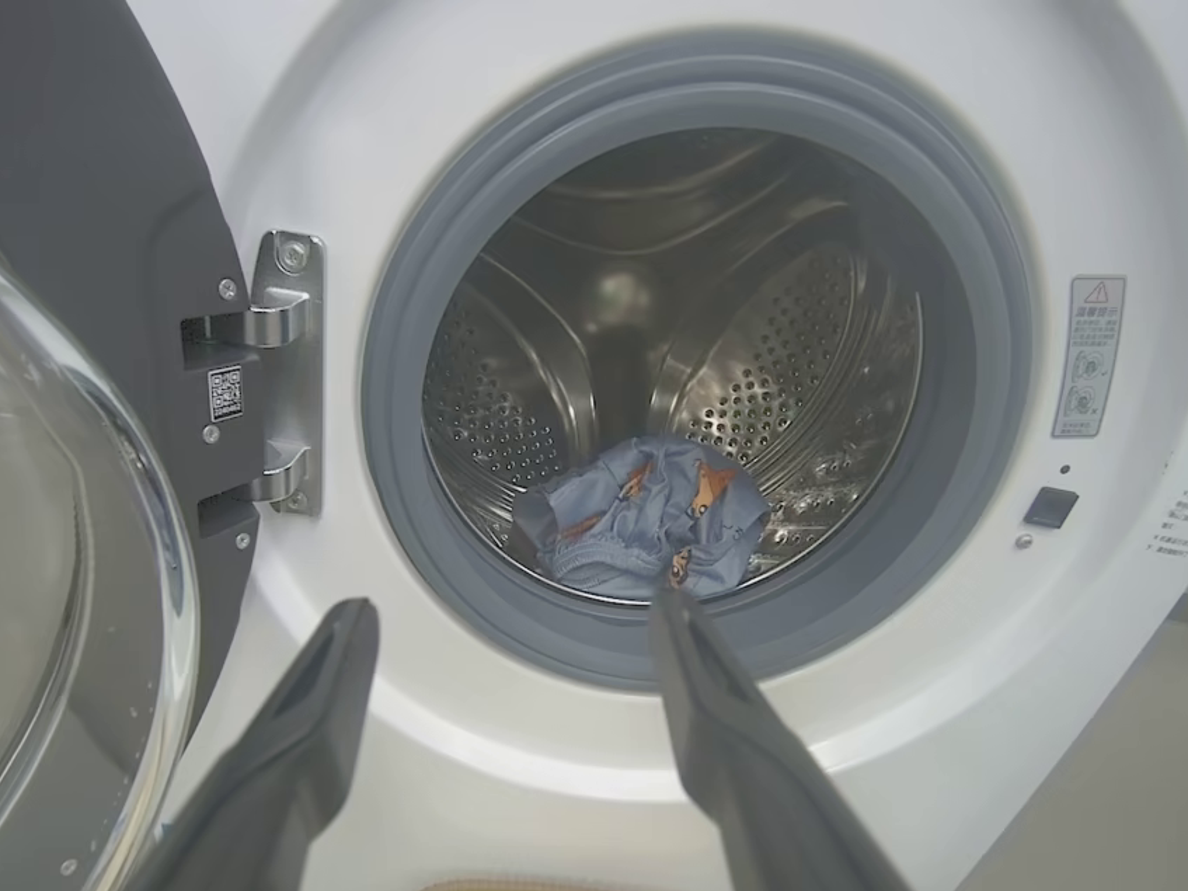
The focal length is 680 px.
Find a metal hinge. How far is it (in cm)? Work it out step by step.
Location: (281, 327)
Opposite edges: (277, 509), (280, 231)
Span in the image = sqrt((280 - 277)^2 + (509 - 231)^2) = 278 px
Actual span: about 12.2 cm
Distance from the camera = focal length * actual span / span in the image = 680 * 12.2 / 278 = 29.8 cm
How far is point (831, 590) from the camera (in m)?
0.391
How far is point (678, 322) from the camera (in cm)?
62.5
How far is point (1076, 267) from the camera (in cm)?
29.0
